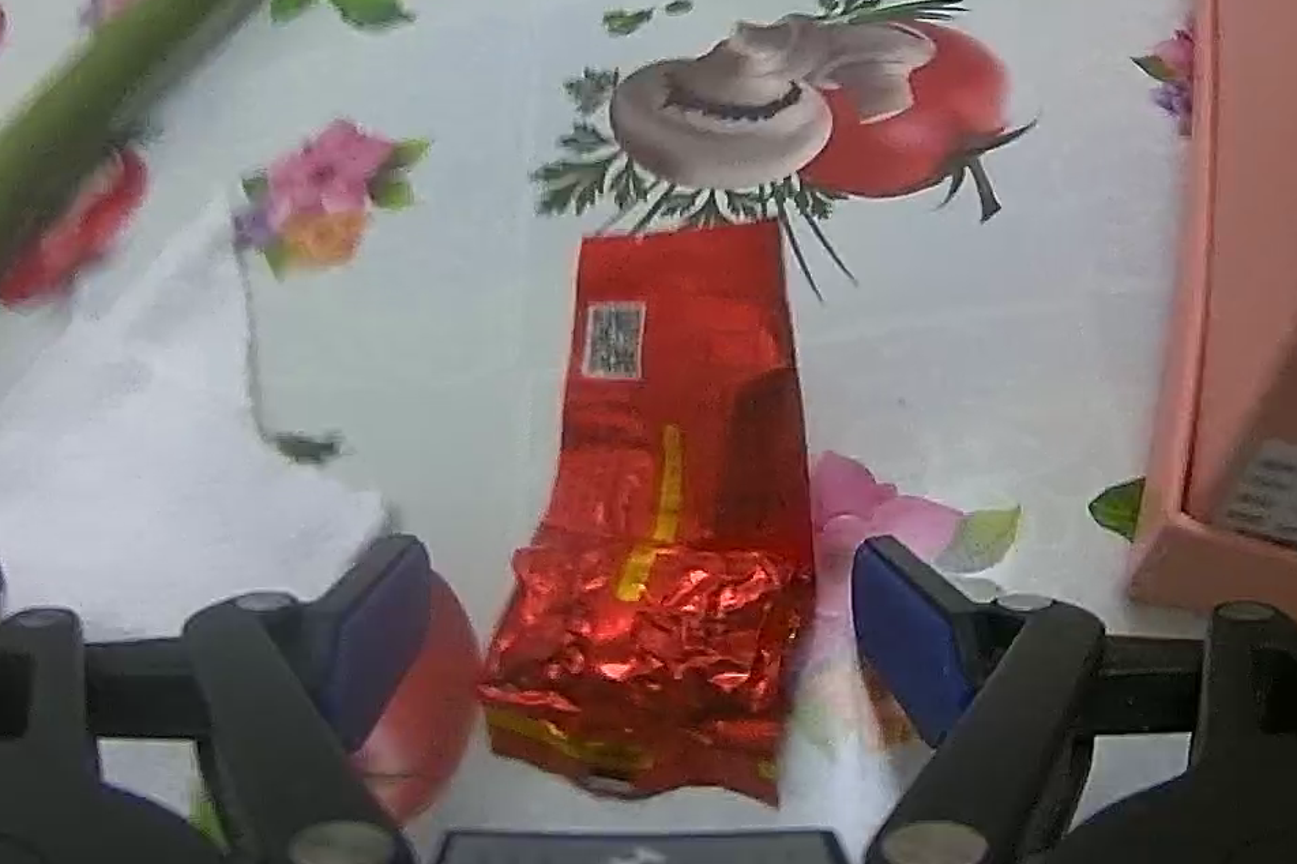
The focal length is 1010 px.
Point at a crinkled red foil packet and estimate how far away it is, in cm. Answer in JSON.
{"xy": [660, 607], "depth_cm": 16.2}
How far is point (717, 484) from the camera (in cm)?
16.7
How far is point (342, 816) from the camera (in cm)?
6.5
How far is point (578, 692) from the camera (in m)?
0.16
